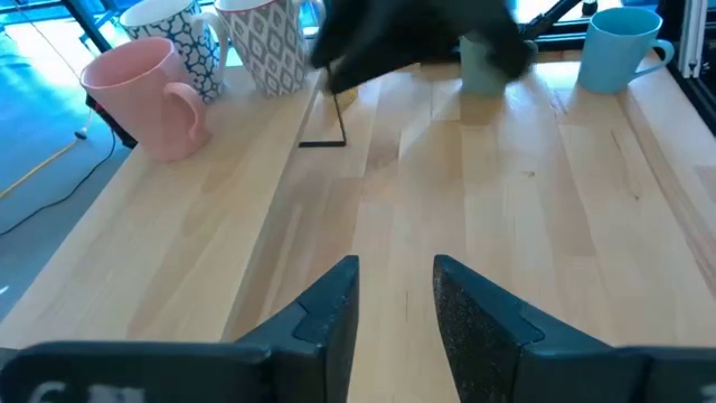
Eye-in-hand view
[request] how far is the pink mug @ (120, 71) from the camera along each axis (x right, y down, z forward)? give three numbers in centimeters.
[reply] -24.3, -13.5, 36.2
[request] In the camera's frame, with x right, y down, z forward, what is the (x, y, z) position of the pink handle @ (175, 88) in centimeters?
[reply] -17.3, -10.8, 33.3
